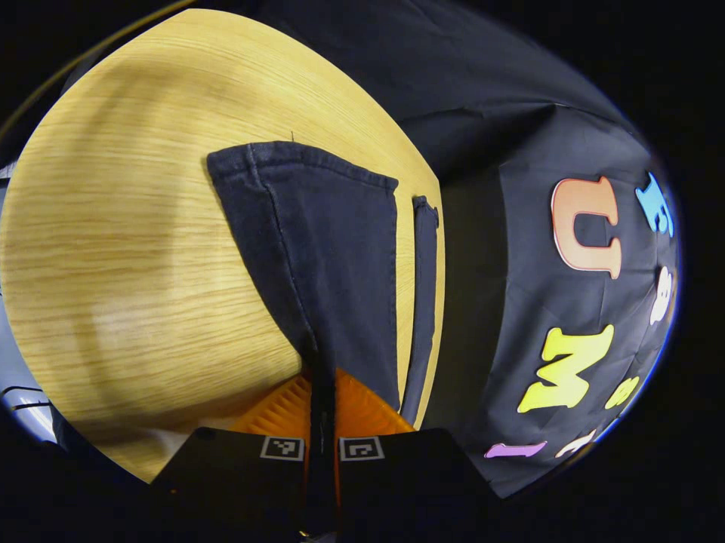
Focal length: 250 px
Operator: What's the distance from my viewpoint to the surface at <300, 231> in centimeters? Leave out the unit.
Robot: 11.6
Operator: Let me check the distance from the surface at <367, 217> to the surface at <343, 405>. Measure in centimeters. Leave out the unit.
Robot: 15.2
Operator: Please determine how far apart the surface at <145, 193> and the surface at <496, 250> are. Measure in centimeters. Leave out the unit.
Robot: 66.5
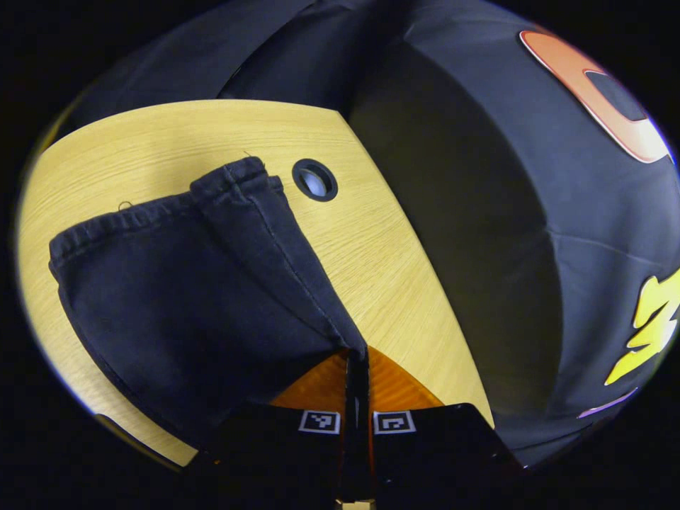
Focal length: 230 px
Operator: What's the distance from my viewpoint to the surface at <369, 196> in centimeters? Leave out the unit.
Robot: 27.4
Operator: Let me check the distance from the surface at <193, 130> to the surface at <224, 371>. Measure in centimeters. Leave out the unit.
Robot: 20.3
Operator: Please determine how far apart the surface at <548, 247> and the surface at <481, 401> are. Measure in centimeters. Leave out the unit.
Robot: 41.8
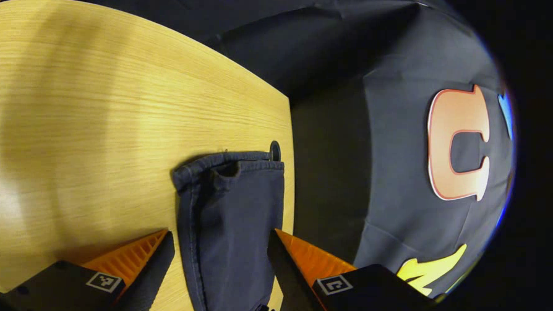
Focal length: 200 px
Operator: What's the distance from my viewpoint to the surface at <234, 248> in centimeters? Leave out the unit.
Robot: 17.5
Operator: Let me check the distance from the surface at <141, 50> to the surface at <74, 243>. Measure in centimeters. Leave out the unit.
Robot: 14.0
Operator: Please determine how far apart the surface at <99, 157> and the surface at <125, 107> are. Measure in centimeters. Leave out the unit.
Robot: 3.7
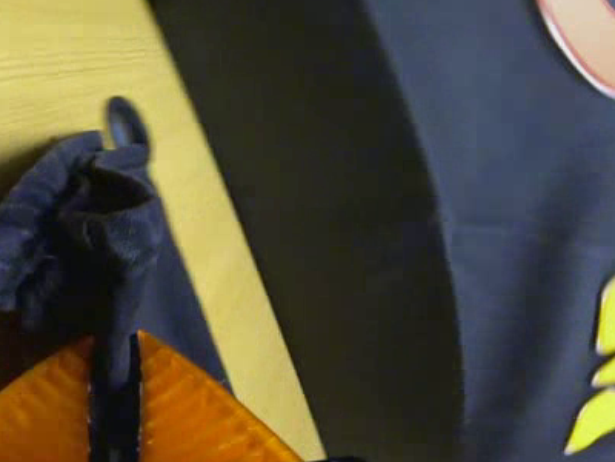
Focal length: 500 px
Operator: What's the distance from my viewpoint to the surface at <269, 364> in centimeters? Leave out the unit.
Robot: 44.2
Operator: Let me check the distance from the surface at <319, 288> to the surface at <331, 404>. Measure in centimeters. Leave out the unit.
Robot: 17.5
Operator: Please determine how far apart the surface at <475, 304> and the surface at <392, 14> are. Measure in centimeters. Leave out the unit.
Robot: 28.3
